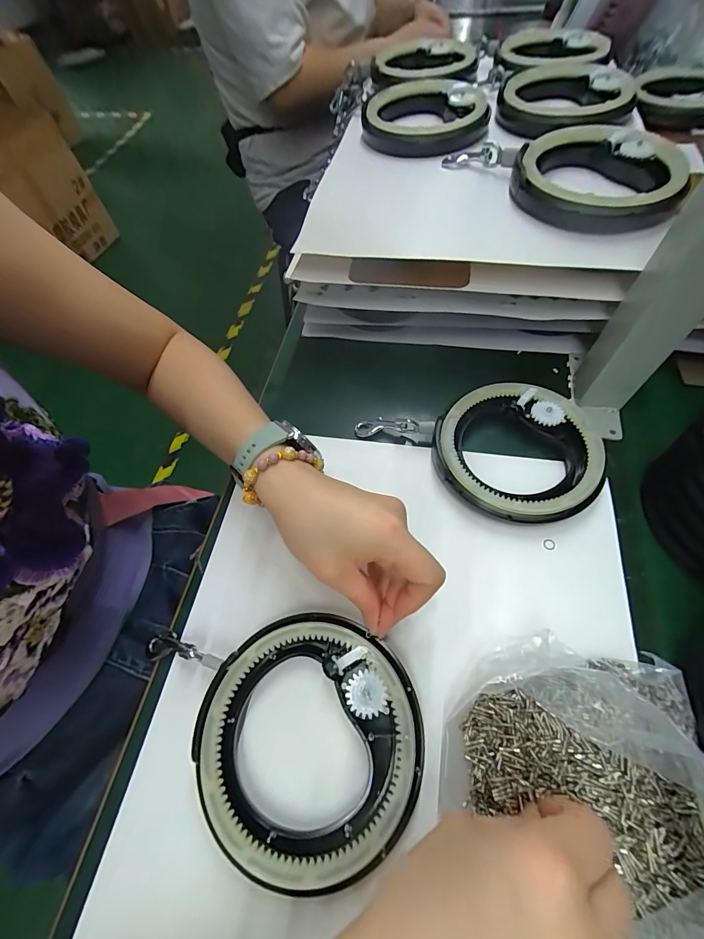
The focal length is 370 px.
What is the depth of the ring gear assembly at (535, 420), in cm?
30.5
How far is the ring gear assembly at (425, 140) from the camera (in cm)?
39.6
